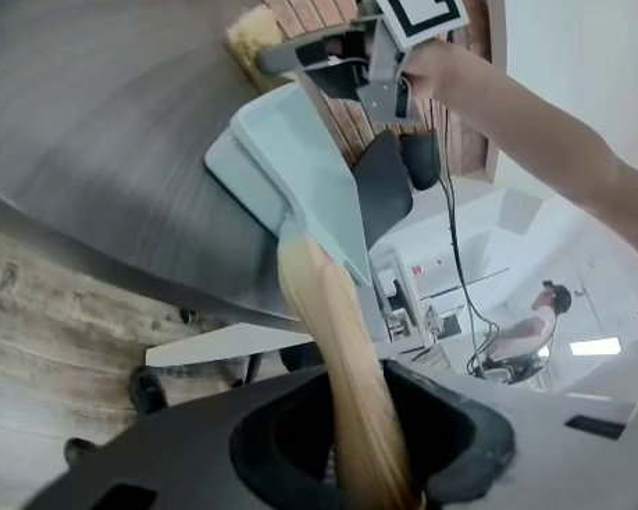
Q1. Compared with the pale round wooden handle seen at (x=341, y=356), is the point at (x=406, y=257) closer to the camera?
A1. nope

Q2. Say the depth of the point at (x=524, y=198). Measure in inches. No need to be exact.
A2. 31

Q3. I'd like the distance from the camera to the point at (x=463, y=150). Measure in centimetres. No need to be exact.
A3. 86

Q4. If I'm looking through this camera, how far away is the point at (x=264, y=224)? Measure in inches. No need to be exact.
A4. 6

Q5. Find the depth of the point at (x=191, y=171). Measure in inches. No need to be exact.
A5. 4

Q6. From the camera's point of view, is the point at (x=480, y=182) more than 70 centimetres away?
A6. yep

